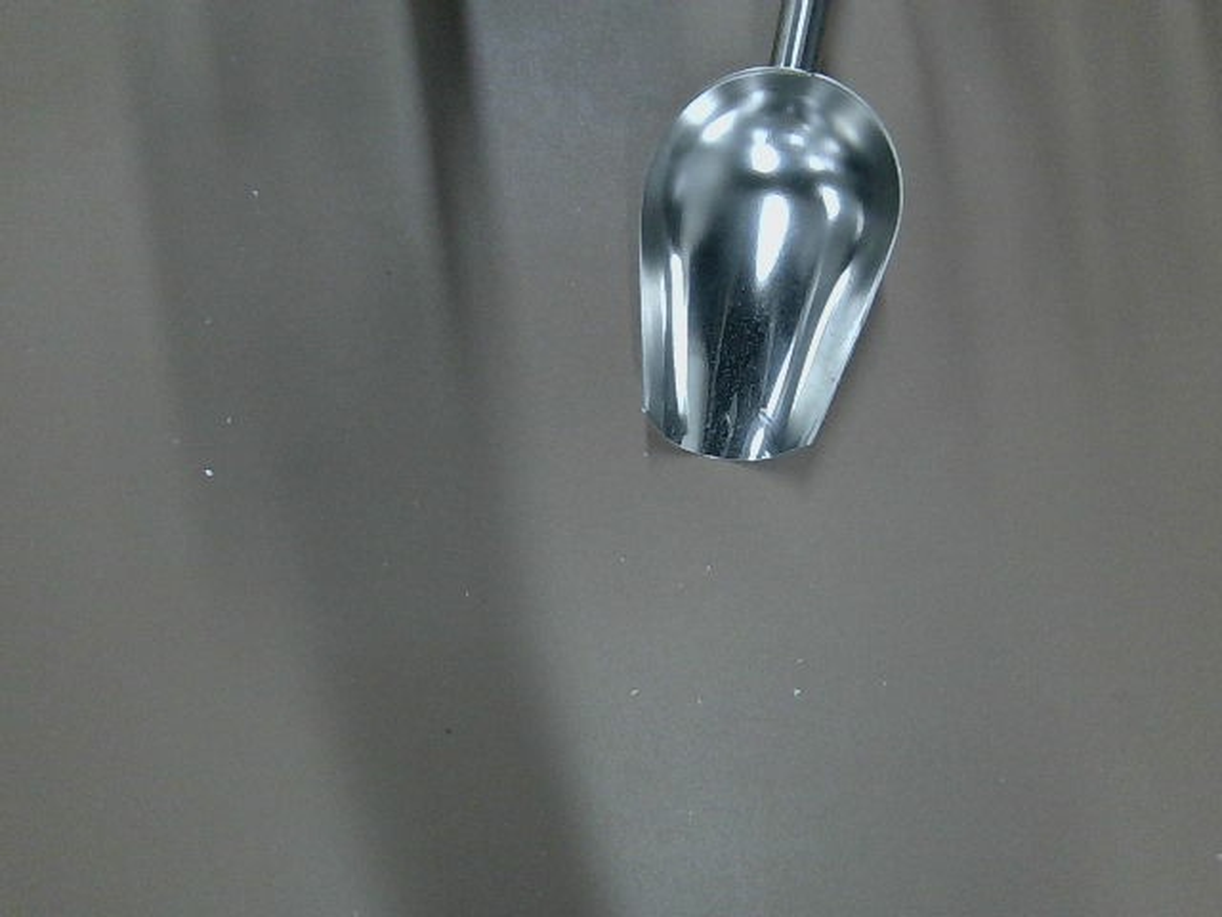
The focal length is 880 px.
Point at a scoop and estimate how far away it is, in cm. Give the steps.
Position in the image: (774, 190)
Edges: (641, 224), (893, 235)
Size in the image = sqrt((893 - 641)^2 + (235 - 224)^2) = 252 px
Real size ≈ 9.5 cm
Distance from the camera = focal length * real size / size in the image = 880 * 9.5 / 252 = 33.2 cm
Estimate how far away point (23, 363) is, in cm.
37.0
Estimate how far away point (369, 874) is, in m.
0.369
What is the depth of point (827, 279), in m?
0.336
